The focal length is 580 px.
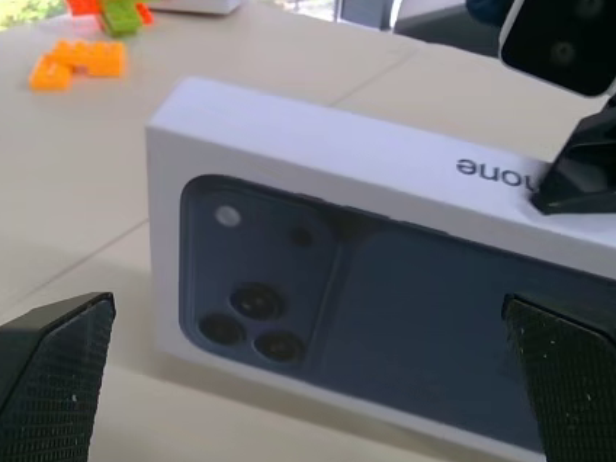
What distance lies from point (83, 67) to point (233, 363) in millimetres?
399

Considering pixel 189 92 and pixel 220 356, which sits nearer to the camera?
pixel 189 92

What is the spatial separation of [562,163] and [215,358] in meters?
0.124

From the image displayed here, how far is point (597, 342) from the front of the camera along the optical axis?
0.257 feet

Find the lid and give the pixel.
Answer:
(404,304)

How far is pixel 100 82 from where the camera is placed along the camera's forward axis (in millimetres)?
494

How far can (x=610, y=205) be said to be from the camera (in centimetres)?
14.1

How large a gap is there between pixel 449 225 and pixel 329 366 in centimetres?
6.8

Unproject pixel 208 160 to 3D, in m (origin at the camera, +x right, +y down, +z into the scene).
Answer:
(-0.026, -0.018, 0.147)

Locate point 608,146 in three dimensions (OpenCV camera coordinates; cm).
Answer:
(7.2, -2.0, 14.4)

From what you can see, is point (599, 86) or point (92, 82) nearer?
point (599, 86)

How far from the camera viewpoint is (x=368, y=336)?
172 millimetres

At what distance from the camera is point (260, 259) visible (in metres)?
0.164

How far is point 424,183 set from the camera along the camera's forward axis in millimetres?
141

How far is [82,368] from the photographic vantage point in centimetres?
8.3

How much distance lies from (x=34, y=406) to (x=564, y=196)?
0.122 m

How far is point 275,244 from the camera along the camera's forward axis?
0.521 ft

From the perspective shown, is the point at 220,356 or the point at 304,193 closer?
the point at 304,193
